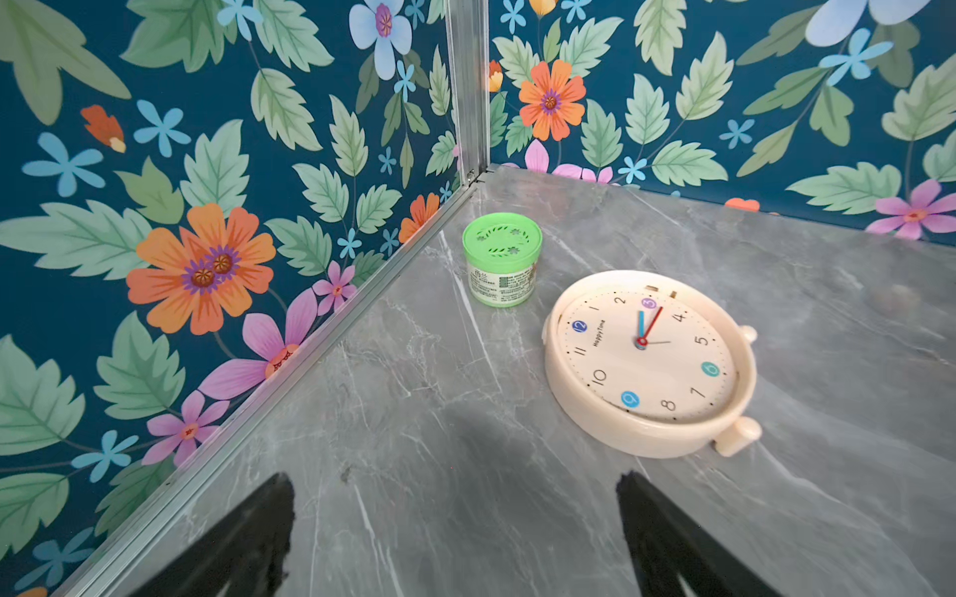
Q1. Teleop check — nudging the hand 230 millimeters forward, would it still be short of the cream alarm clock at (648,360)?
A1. no

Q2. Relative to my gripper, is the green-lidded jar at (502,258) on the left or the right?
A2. right

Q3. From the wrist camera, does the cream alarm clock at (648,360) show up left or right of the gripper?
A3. right

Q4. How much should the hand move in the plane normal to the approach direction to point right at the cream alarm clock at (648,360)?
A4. right 12.3 centimeters / down 4.6 centimeters

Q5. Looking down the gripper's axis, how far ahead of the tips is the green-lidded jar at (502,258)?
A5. approximately 19.7 centimeters

